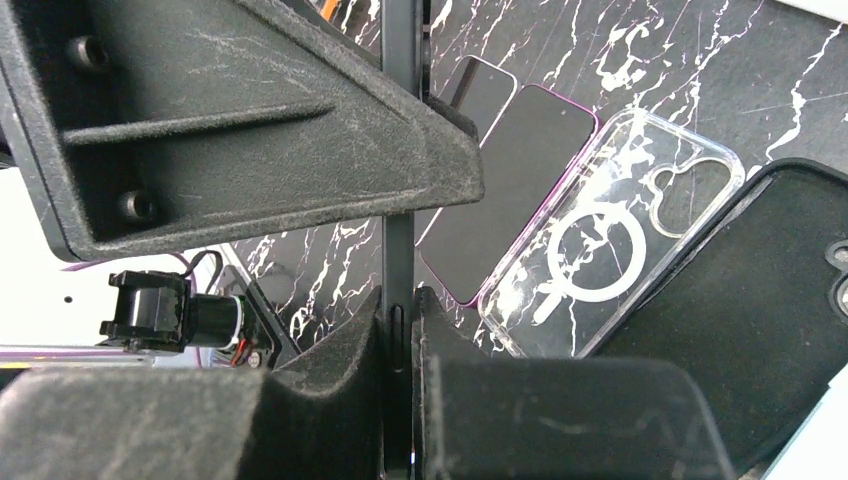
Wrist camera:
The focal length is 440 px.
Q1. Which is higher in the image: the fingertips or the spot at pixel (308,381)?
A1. The fingertips.

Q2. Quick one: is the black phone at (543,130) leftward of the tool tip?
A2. No.

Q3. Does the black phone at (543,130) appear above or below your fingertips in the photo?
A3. Above.

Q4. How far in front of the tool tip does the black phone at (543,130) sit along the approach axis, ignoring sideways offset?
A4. 15.4 cm.

